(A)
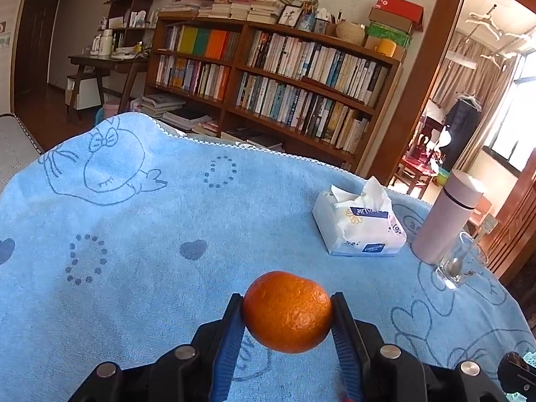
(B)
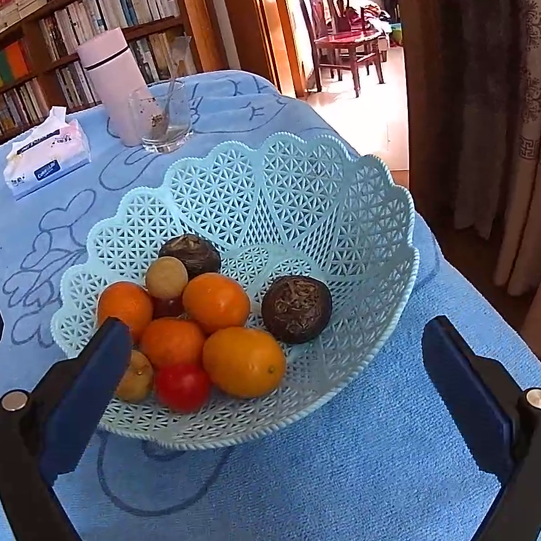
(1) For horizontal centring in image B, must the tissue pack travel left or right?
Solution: right
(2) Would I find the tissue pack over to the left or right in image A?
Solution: right
